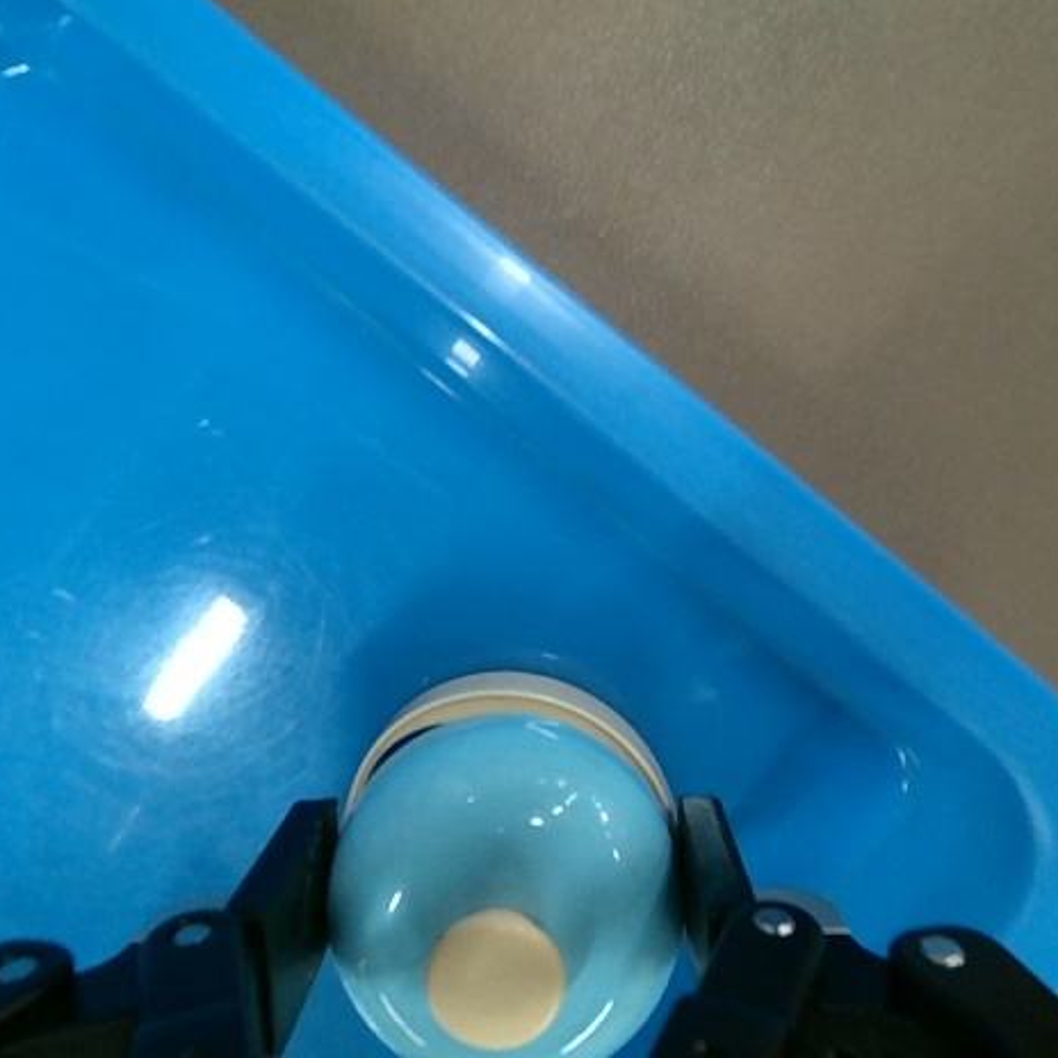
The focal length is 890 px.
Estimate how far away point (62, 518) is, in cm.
16.5
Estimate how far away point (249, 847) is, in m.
0.17
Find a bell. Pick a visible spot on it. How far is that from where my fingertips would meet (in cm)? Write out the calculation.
Where the fingertips would meet: pixel (505, 835), depth ≈ 16.4 cm
Bell: pixel (489, 817), depth ≈ 12.7 cm
Forward = object depth - fingertip depth = 12.7 - 16.4 = -3.7 cm
Right of the fingertips ≈ 0.0 cm
Down from the fingertips ≈ -1.6 cm
Distance = √(forward² + right² + down²) = √((-3.7)² + 0.0² + (-1.6)²) = 4.0 cm
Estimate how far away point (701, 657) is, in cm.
16.6
